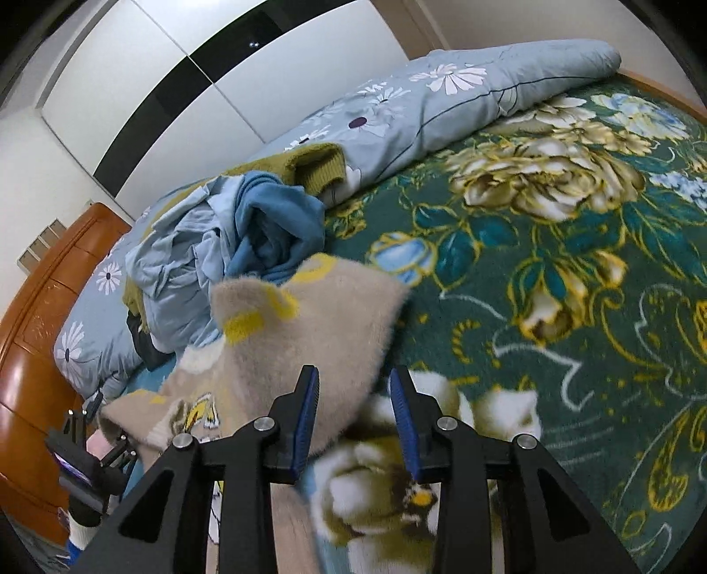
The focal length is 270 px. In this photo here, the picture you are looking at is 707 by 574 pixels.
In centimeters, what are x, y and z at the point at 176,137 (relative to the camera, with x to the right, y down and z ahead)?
(-106.3, -100.3, 114.7)

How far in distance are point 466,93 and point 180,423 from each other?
1.954 feet

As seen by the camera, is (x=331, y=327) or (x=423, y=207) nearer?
(x=331, y=327)

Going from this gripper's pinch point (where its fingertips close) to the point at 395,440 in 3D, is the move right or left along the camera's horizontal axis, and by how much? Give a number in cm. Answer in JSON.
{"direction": "right", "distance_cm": 2.6}

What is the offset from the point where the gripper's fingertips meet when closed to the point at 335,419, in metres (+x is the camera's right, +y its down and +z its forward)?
(-0.012, 0.036, 0.032)

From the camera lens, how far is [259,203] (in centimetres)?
24.9

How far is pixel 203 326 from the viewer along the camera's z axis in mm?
394

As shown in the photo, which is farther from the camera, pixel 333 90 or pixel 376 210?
pixel 333 90

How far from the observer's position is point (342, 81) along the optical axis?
3.779ft

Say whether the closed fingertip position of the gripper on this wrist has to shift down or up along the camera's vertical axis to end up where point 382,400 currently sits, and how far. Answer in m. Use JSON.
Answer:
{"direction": "down", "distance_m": 0.030}

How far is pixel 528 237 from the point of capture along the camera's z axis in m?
0.18

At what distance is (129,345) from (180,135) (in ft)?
4.52

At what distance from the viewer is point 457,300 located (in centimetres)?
19.1

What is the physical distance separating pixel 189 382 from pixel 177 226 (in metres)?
0.22

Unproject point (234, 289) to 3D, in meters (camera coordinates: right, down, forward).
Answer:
(-0.074, -0.009, 0.159)

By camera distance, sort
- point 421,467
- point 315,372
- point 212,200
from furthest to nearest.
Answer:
1. point 212,200
2. point 315,372
3. point 421,467

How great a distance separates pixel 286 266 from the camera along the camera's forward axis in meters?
0.31

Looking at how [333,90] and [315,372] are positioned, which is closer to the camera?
[315,372]

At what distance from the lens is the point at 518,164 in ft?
0.75

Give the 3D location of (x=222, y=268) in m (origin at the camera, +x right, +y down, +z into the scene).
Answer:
(-0.165, -0.046, 0.315)

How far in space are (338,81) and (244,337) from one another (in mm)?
1620

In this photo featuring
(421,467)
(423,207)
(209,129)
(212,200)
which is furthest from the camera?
(209,129)

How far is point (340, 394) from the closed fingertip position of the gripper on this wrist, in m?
0.04

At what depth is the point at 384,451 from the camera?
157mm

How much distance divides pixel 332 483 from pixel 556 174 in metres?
0.34

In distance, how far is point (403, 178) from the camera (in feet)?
1.08

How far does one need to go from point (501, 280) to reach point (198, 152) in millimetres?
1753
